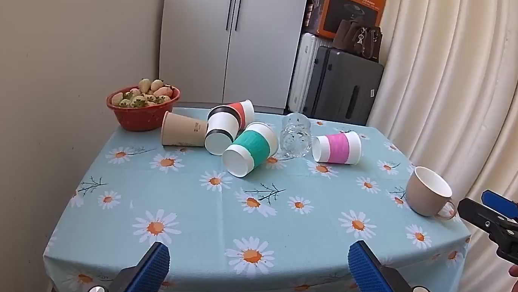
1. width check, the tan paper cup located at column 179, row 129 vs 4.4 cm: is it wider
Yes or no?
yes
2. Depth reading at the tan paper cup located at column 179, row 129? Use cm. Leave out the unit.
42.1
